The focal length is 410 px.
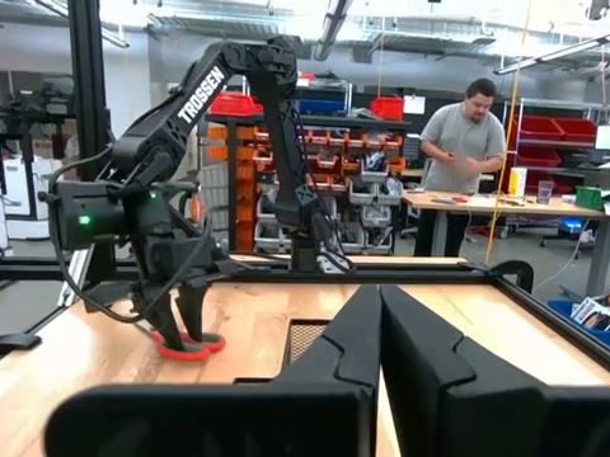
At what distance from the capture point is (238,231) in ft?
8.89

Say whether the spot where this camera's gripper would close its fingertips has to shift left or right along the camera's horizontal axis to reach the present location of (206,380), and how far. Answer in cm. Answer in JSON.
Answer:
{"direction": "left", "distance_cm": 12.6}

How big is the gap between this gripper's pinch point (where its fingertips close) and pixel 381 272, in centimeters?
68.5

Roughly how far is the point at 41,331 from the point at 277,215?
1.253 ft

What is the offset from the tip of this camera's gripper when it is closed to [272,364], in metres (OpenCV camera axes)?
(-0.056, 0.141, 0.377)

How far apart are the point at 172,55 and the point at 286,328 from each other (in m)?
5.05

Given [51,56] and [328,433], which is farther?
[51,56]

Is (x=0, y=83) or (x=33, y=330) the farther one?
(x=0, y=83)

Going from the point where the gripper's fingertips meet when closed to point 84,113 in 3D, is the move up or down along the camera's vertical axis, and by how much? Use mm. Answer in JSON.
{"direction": "up", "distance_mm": 203}

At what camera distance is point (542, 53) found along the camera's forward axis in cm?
475.5

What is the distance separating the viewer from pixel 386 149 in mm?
2541

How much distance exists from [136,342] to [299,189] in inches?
13.35

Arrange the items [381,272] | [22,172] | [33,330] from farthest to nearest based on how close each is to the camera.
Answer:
[22,172]
[381,272]
[33,330]

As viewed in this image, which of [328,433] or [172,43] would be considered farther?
[172,43]

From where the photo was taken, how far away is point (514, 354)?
1.685 feet

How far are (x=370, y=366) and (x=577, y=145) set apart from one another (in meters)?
4.89

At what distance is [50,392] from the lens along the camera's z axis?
0.43 metres

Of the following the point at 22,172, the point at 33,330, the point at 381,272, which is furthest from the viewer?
the point at 22,172

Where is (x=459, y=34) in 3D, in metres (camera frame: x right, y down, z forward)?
(1.804, -2.261, 4.651)

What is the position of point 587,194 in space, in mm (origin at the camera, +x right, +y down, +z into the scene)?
(1869, -223, 2562)

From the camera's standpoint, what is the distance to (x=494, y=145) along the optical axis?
7.589 feet

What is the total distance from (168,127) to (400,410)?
1.657ft

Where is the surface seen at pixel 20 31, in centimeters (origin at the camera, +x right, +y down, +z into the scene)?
(-306.1, -213.8, 465.6)

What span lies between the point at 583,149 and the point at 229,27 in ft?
13.49

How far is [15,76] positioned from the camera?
15.497 ft

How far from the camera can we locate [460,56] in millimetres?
4818

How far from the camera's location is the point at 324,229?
29.27 inches
